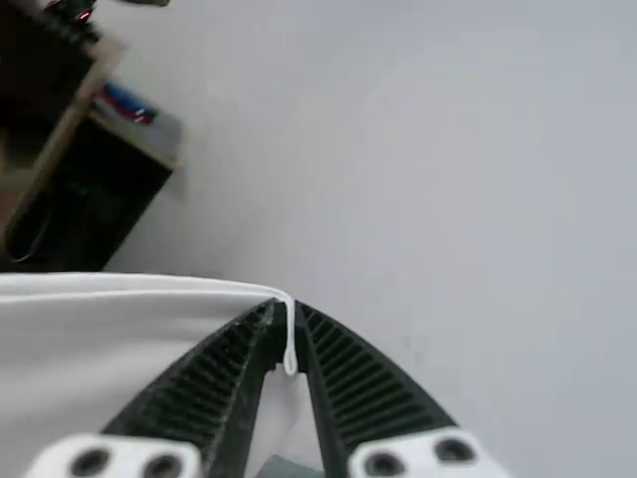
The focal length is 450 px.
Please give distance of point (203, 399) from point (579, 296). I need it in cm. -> 43.7 cm
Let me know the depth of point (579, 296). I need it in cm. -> 42.9 cm
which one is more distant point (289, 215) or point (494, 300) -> point (289, 215)
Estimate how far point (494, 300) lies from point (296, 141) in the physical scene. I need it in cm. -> 50.7 cm
